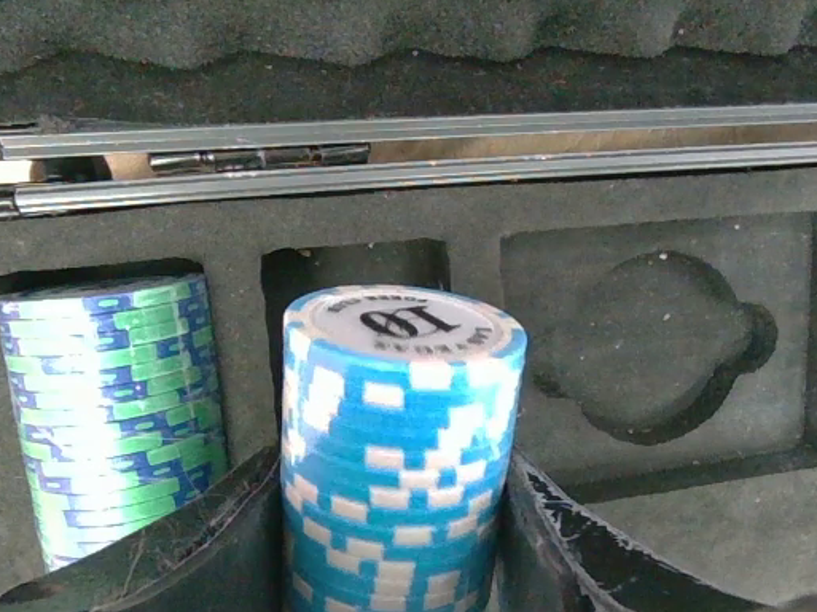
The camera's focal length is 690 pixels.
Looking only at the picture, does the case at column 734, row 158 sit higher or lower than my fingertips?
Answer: higher
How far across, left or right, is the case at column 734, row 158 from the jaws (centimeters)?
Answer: right by 7.9 centimeters
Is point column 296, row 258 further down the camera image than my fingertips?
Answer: no
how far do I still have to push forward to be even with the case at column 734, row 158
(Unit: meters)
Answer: approximately 0.057 meters
